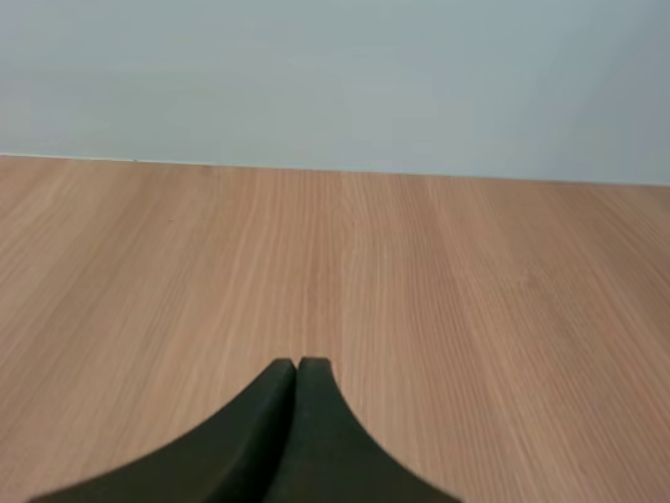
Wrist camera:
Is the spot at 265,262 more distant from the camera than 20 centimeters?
yes
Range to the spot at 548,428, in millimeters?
258 millimeters
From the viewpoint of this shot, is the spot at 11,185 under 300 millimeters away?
no
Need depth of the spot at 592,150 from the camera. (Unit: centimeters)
47.7 centimeters
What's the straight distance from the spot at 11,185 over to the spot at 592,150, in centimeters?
54.7 centimeters
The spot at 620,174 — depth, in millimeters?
493 millimeters
